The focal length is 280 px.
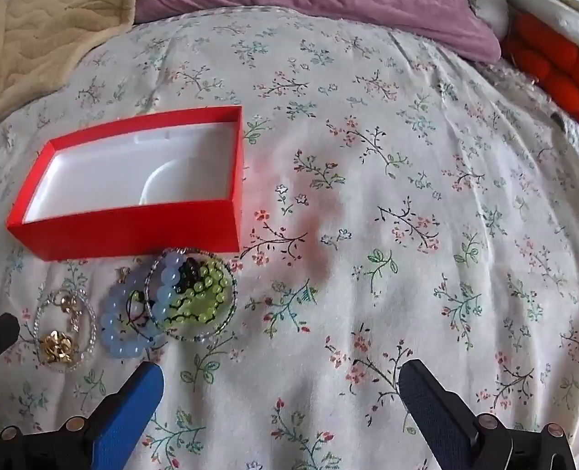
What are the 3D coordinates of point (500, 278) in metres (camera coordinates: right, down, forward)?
(0.181, 0.028, 0.191)

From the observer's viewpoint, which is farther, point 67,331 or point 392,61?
point 392,61

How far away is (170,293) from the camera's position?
6.37 inches

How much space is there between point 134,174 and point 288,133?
14.0cm

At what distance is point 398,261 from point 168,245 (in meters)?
0.159

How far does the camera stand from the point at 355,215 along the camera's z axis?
208mm

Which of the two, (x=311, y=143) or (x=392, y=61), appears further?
(x=392, y=61)

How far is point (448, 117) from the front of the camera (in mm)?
288

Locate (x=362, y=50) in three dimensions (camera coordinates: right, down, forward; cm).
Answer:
(9.9, -25.7, 31.7)

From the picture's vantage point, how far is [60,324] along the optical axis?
152mm

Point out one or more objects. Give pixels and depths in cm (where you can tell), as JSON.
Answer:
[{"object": "red box", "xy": [135, 232], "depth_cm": 16.0}, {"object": "bracelets", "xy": [171, 299]}]

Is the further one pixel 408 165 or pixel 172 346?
pixel 408 165

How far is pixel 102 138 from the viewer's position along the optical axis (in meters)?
0.190

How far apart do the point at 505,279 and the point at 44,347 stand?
1.243 ft

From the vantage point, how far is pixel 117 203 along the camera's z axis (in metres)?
0.167

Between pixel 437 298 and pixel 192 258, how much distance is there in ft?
0.556

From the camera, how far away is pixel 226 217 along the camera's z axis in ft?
0.516

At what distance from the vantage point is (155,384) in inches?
3.40
